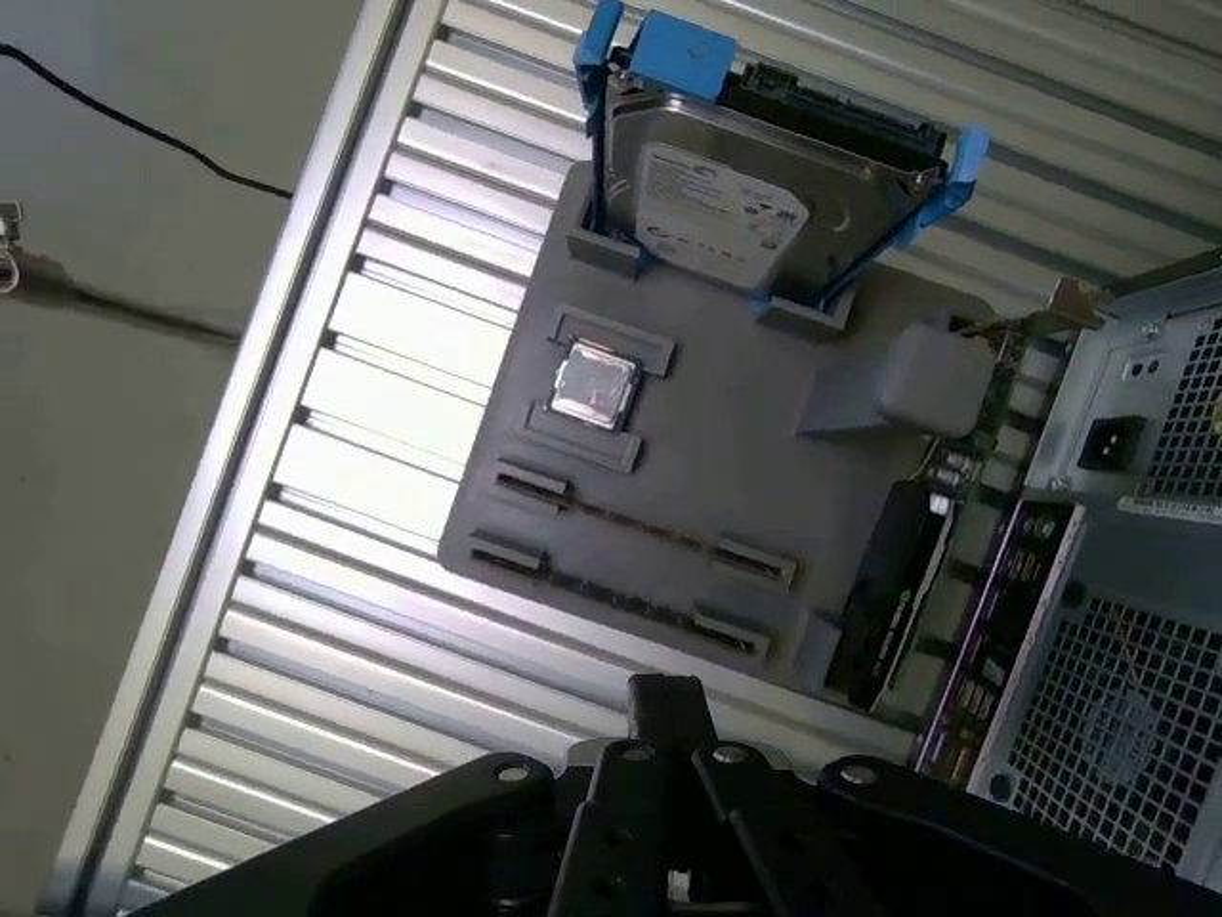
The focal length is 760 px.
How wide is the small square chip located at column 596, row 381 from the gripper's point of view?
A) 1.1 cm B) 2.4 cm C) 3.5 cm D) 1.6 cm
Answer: C
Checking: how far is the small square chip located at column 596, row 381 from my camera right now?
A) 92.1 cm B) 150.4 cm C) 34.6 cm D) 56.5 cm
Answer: C
